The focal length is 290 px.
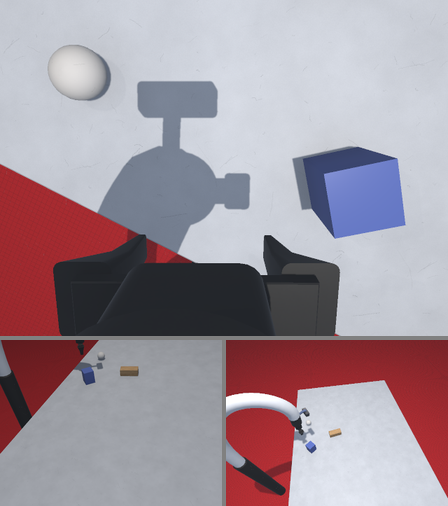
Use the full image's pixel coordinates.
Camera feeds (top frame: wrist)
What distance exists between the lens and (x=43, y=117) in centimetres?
26.4

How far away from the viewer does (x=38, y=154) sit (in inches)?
10.66

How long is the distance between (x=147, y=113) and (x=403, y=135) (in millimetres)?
227

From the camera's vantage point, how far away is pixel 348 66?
0.245 meters

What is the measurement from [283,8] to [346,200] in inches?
6.36

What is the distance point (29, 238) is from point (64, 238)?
0.460ft

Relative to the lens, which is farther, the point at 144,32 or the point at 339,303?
the point at 339,303

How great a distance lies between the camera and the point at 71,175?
0.273 metres

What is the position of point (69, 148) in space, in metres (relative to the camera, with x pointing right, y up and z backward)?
(-0.143, 0.018, -0.268)

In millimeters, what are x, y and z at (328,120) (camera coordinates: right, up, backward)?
(92, 42, -254)

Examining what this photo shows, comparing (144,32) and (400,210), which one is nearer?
(400,210)

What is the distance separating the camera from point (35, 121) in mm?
265

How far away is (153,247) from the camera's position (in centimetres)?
113.8

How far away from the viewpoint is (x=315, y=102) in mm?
251

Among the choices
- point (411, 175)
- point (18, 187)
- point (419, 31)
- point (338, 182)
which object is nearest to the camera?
point (338, 182)

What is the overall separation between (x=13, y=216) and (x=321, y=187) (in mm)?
1302

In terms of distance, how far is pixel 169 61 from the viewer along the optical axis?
9.83 inches

